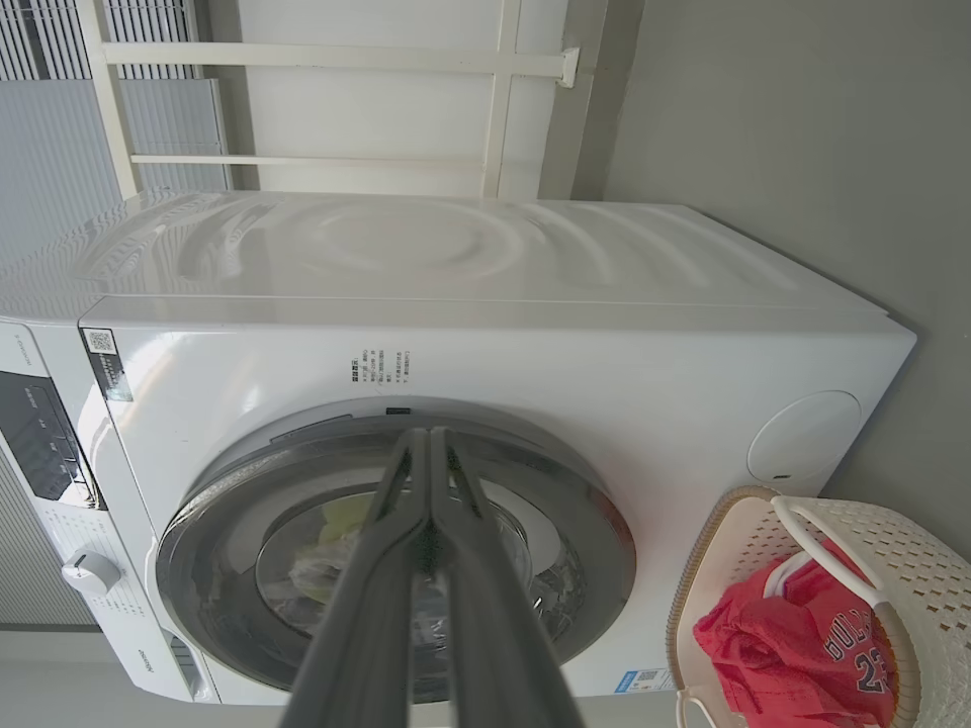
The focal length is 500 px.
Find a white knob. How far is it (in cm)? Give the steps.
Location: (88, 569)
Edge pixels: (70, 557), (110, 589)
Apparent size = sqrt((110 - 70)^2 + (589 - 557)^2) = 51 px
True size ≈ 5.0 cm
Distance from the camera = focal length * true size / apparent size = 500 * 5.0 / 51 = 49.0 cm
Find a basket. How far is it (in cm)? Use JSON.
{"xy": [956, 630], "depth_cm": 29.1}
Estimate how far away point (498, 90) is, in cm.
90.2
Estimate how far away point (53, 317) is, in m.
0.360
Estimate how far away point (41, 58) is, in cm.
85.7
